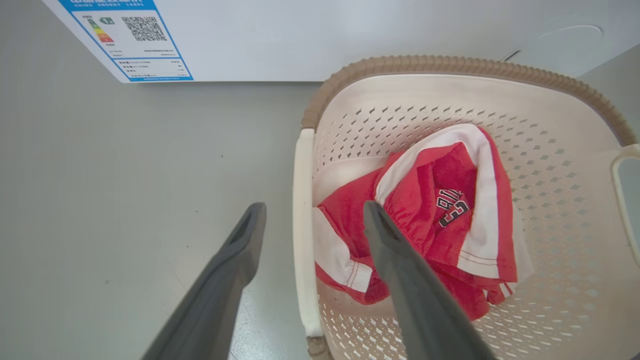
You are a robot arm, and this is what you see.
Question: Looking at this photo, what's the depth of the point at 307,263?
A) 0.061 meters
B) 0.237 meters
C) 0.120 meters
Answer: C

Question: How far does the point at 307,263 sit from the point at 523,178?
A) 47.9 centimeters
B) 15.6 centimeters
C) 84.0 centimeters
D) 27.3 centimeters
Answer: D

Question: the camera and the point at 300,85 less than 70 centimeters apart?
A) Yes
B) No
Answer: A

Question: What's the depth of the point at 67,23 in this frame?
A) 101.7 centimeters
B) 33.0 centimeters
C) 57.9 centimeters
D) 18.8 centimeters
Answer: D

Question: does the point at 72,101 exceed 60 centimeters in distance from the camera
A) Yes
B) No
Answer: B

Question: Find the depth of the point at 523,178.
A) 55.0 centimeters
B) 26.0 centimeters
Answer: B

